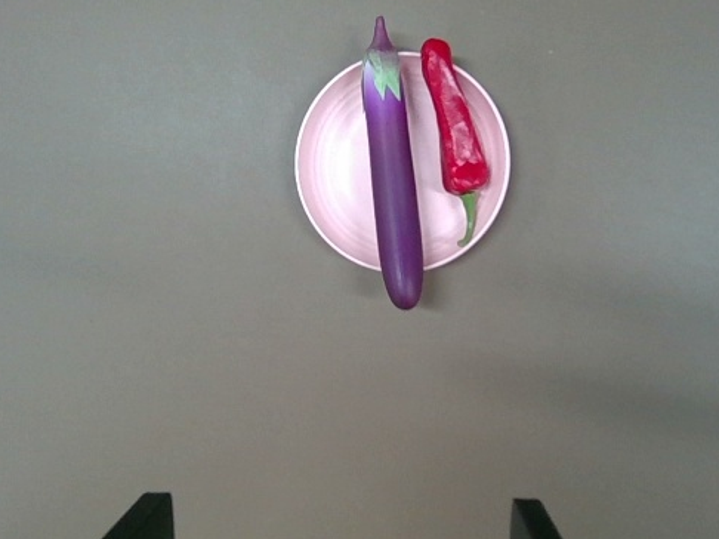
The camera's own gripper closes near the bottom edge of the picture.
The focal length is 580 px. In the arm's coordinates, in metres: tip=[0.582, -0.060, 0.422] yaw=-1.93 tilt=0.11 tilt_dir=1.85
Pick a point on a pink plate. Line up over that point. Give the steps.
Pink plate: pixel (339, 160)
Spot straight below the gripper: (406, 311)
Offset right in the picture ≈ -0.061 m
Offset up in the picture ≈ 0.149 m
Picture right, in the arm's axes = (cos(yaw), sin(yaw)) = (cos(-1.93), sin(-1.93)) = (-0.352, -0.936)
Picture up, in the arm's axes = (-sin(yaw), cos(yaw)) = (0.936, -0.352)
Move = offset right × picture right + offset up × picture up = -0.061 × (-0.352, -0.936) + 0.149 × (0.936, -0.352) = (0.161, 0.005) m
New position = tip + move = (0.582, -0.060) + (0.161, 0.005) = (0.743, -0.055) m
Distance to move = √(0.161² + 0.005²) = 0.161 m
Lined up already (within 0.02 m)? 0.161 ≥ 0.02, so no
